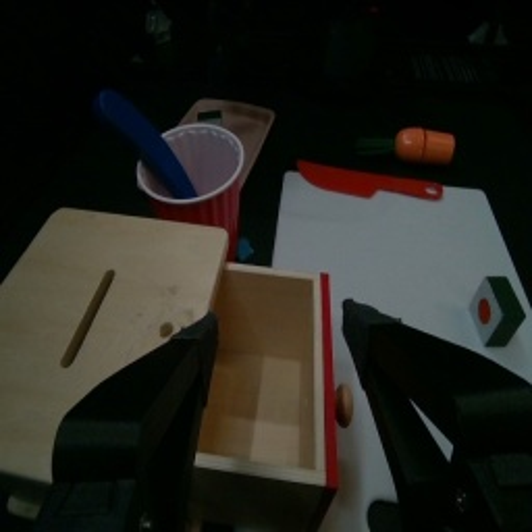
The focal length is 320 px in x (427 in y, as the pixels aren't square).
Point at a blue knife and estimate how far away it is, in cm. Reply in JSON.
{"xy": [125, 121], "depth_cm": 25.5}
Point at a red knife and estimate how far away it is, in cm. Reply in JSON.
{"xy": [364, 183], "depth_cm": 41.4}
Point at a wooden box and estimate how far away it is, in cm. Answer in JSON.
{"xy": [117, 291], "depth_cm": 20.2}
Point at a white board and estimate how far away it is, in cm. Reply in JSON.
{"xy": [395, 250], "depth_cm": 35.3}
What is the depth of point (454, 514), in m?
0.08
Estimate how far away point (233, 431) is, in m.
0.25
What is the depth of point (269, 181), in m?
0.43
